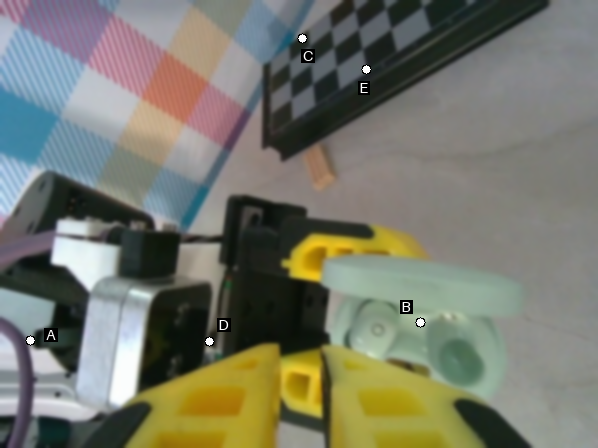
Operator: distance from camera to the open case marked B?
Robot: about 128 mm
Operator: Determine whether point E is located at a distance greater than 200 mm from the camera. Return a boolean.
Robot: true
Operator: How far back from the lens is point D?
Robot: about 176 mm
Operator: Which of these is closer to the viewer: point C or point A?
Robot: point A
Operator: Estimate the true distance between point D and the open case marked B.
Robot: about 100 mm
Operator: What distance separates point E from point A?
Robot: about 416 mm
